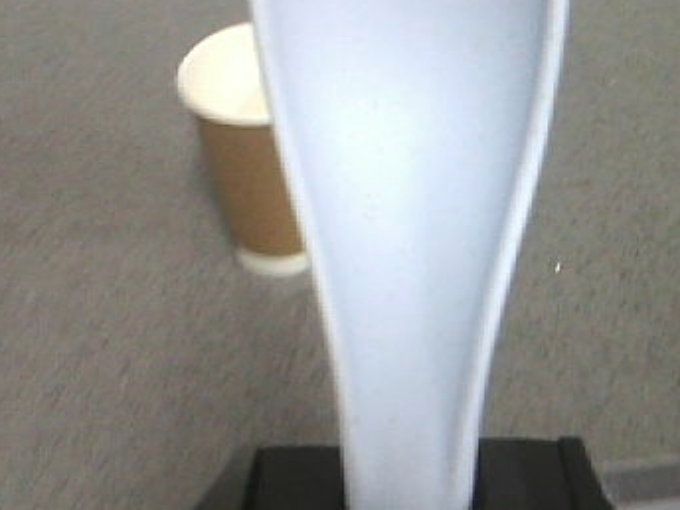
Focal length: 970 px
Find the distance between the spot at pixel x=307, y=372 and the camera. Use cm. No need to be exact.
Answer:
55
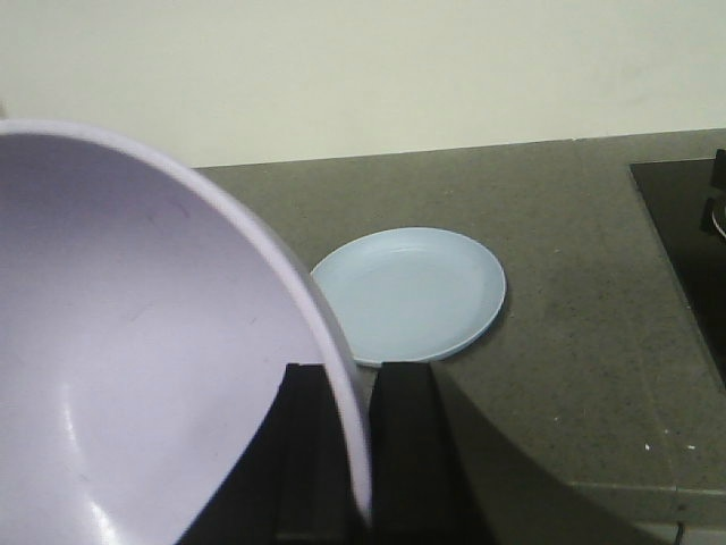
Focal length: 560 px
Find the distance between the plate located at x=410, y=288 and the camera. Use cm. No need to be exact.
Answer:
62
